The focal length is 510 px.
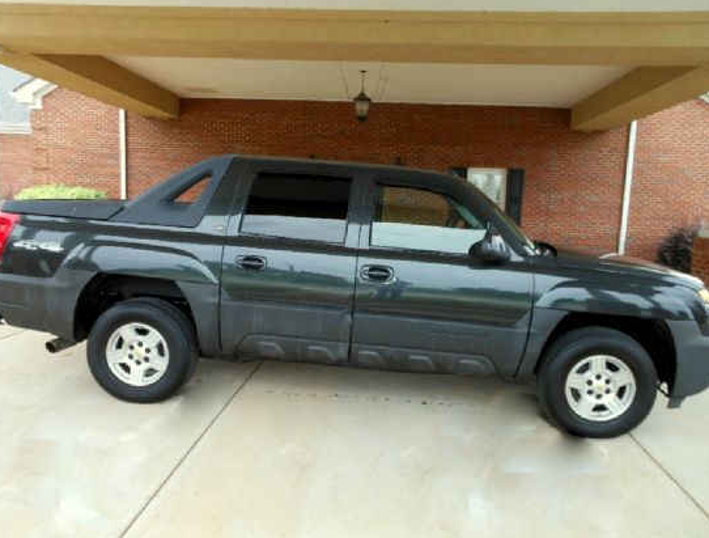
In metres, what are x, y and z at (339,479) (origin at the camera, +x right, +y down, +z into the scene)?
(-0.09, 1.20, 2.96)

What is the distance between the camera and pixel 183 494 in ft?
9.04

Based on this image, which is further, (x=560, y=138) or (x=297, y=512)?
(x=560, y=138)

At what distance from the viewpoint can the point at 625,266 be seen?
3.71 meters

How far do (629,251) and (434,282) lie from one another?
1071cm

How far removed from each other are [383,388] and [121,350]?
211cm

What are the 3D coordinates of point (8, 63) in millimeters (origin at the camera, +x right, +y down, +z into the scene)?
(-5615, -3333, 8135)

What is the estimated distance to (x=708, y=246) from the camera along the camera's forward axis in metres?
7.07

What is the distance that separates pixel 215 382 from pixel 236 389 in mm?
241

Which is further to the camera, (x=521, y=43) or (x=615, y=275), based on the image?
(x=521, y=43)

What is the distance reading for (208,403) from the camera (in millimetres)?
3885

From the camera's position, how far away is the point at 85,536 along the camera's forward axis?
7.92 feet

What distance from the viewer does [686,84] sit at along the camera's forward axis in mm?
8027

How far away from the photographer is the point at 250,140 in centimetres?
1255

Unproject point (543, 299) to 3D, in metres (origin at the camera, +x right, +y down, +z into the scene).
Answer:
(1.30, 0.21, 3.58)

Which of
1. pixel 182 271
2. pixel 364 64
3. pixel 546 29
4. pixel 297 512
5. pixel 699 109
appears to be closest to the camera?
pixel 297 512

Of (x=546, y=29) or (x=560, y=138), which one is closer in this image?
(x=546, y=29)

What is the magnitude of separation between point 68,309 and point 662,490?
4.12 m

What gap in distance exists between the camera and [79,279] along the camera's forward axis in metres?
3.77

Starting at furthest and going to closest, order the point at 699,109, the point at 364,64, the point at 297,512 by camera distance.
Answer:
1. the point at 699,109
2. the point at 364,64
3. the point at 297,512

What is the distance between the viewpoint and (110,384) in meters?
3.81

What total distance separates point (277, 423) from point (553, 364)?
1.97 metres

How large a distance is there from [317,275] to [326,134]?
9.42 m
